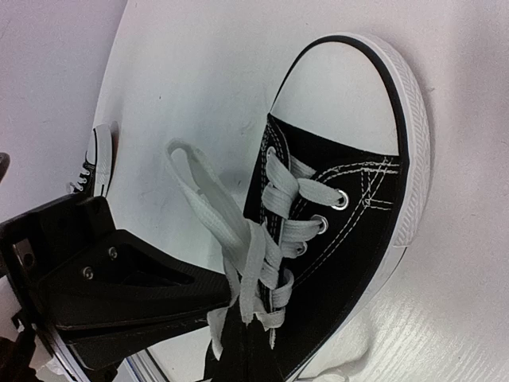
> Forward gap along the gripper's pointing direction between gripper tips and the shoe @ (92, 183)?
around 0.301 m
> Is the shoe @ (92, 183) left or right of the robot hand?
left
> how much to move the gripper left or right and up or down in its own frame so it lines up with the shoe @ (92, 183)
0.256 m left / 0.078 m down
